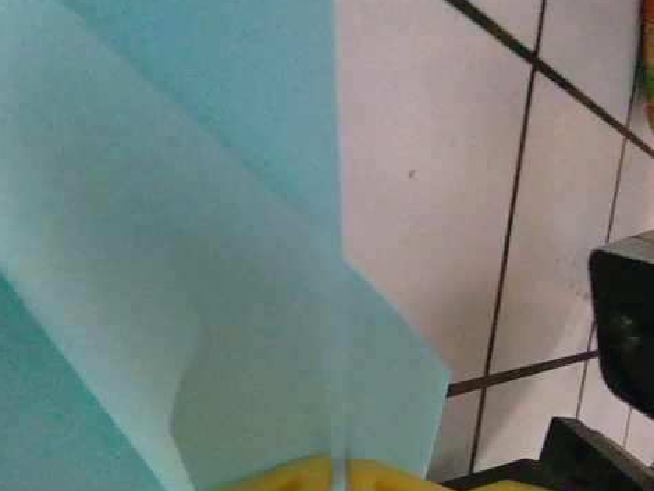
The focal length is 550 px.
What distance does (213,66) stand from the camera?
0.089m

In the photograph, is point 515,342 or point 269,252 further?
point 515,342

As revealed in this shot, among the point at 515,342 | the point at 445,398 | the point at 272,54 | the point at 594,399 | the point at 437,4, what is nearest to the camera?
the point at 272,54

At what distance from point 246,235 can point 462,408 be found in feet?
0.334

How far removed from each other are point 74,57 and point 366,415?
0.094m

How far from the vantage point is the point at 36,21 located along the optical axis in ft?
0.228

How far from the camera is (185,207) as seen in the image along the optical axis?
0.284 feet

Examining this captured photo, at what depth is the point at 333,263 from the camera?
0.114m

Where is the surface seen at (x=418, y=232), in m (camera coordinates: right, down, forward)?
(0.022, -0.003, 0.136)

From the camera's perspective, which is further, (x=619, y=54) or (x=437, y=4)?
(x=619, y=54)

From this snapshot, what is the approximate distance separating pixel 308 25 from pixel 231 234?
0.041 m

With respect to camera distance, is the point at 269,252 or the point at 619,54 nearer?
the point at 269,252

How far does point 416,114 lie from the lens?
13.0 cm

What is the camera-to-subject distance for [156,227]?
83mm

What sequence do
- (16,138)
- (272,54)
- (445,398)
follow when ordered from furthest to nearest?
(445,398) → (272,54) → (16,138)

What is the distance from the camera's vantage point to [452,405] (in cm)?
15.9

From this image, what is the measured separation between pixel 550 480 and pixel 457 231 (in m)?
0.069

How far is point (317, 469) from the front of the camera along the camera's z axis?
3.25 inches

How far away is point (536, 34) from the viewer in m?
0.169

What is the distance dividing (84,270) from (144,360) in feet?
0.057

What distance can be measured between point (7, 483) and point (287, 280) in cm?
5.5

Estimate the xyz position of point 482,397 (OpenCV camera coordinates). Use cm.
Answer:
(5.0, 4.9, 17.4)

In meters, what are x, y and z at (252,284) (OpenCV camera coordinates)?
(-0.013, 0.007, 0.098)
